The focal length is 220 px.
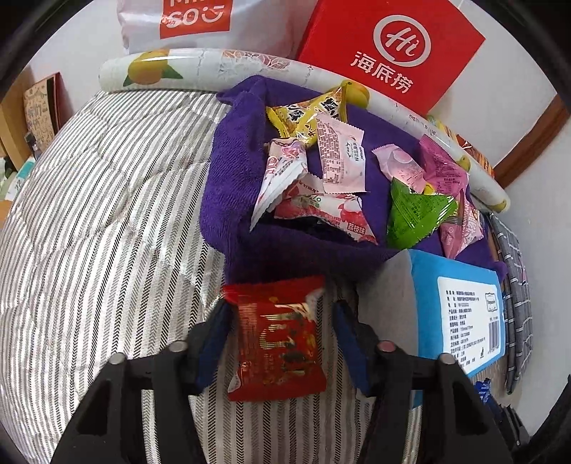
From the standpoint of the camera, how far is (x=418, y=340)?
84 millimetres

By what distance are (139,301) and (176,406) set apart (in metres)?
0.083

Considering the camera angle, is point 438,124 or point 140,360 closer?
point 140,360

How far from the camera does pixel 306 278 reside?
0.115 meters

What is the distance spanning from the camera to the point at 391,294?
0.365 ft

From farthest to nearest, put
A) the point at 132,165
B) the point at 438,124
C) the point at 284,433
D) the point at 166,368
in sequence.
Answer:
the point at 438,124
the point at 132,165
the point at 284,433
the point at 166,368

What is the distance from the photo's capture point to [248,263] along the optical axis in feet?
0.345

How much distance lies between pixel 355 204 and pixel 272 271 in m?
0.071

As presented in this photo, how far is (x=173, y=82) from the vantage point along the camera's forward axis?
181 millimetres

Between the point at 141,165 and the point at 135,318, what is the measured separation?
12.2 centimetres

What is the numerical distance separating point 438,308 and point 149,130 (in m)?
0.268

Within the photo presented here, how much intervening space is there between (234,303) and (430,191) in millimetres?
258

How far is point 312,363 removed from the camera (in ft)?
0.324

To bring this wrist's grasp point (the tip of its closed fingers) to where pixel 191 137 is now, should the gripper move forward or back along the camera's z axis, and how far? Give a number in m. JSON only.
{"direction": "forward", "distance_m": 0.041}

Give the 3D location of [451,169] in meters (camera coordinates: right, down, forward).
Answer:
(0.213, -0.098, 0.200)

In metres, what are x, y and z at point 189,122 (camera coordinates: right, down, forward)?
(-0.093, -0.126, 0.180)

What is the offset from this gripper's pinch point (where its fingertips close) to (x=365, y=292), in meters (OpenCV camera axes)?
(0.056, -0.005, 0.007)

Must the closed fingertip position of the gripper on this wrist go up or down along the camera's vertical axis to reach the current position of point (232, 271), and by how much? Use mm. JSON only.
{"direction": "up", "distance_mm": 23}

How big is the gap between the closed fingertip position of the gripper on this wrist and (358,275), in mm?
52

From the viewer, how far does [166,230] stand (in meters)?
0.131

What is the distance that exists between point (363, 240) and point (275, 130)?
13.7 cm

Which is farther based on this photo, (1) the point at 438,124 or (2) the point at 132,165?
(1) the point at 438,124

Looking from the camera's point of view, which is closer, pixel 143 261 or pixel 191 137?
pixel 143 261

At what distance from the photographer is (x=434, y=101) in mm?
225

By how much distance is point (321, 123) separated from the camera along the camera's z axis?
0.554ft

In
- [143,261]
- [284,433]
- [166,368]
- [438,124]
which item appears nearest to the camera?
[166,368]

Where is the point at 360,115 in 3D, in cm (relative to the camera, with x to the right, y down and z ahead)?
(9.7, -16.4, 22.2)
